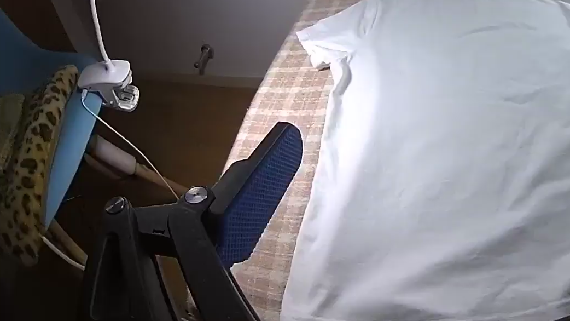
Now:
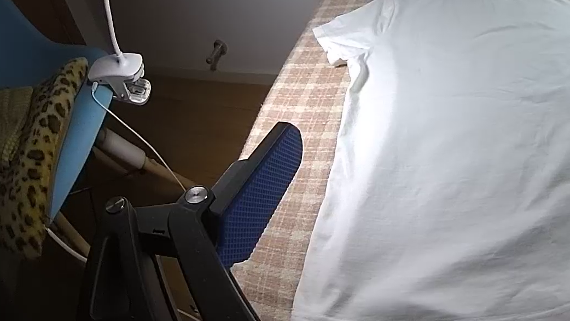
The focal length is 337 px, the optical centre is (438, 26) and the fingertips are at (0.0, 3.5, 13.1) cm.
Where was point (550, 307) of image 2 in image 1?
[533, 305]
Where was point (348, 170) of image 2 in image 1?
[332, 172]
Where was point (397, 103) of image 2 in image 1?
[380, 105]
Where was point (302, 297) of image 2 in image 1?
[290, 298]
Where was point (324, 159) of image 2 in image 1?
[309, 162]
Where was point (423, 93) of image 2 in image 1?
[405, 95]
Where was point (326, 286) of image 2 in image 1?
[313, 287]
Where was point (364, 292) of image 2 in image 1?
[350, 292]
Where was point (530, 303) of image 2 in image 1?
[514, 302]
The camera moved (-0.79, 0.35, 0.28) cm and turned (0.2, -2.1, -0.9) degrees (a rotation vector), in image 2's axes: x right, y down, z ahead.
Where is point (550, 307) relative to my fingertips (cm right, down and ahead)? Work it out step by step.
In image 1: (533, 305)
Lens distortion: too large to triangulate
Depth ≈ 17.0 cm
Right of the camera ≈ 8.0 cm
Down from the camera ≈ 20.2 cm
From the fingertips = (right, down, depth) - fingertips = (8.0, 20.2, 17.0) - (0.0, 3.5, 13.1) = (8.0, 16.7, 3.9) cm
Between the fingers? no
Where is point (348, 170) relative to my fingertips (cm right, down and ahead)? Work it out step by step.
In image 1: (332, 172)
Lens distortion: too large to triangulate
Depth ≈ 29.2 cm
Right of the camera ≈ -8.6 cm
Down from the camera ≈ 13.6 cm
From the fingertips = (right, down, depth) - fingertips = (-8.6, 13.6, 29.2) - (0.0, 3.5, 13.1) = (-8.6, 10.1, 16.1) cm
Between the fingers? no
